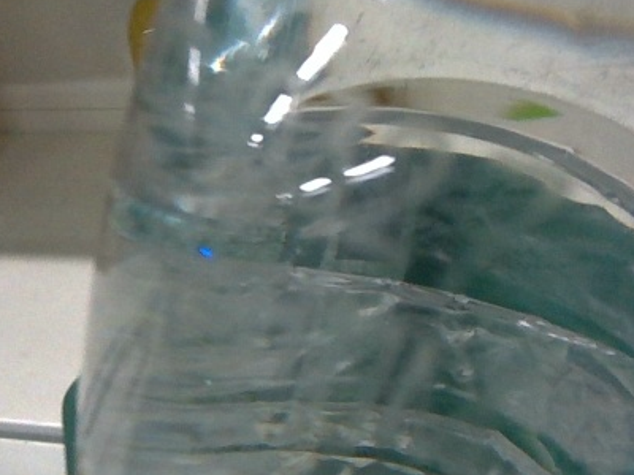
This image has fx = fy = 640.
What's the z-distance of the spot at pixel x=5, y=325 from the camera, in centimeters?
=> Approximately 37.5 centimeters.
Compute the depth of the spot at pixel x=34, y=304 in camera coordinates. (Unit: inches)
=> Approximately 15.3 inches.
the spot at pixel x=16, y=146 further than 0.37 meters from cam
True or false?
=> True.
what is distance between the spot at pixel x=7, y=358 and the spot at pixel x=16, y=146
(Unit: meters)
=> Approximately 0.294 meters.
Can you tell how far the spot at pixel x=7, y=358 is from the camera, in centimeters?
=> Approximately 35.0 centimeters.
